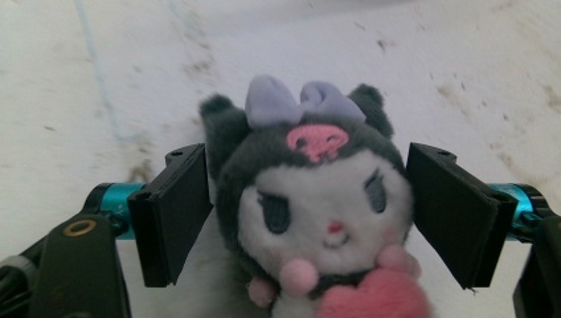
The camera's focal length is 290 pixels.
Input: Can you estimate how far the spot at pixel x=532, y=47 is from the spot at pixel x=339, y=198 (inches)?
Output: 9.2 inches or so.
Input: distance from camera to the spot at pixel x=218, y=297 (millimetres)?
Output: Close to 114 millimetres.
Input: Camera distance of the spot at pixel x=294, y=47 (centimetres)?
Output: Around 18.2 centimetres.
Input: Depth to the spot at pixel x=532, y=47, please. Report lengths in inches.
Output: The camera is 8.2 inches from the spot at pixel x=532, y=47.
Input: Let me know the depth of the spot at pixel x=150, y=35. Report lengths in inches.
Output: 6.9 inches, roughly.
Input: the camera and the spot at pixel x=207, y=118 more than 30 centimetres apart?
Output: No
